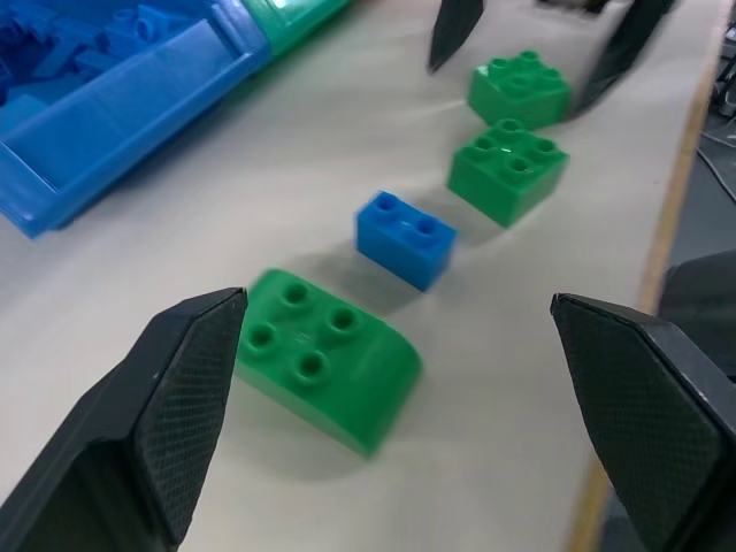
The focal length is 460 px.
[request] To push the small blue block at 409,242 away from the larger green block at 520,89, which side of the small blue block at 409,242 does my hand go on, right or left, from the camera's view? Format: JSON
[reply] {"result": "right"}
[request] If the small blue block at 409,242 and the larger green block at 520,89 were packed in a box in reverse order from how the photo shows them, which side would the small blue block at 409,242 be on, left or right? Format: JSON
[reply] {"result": "right"}
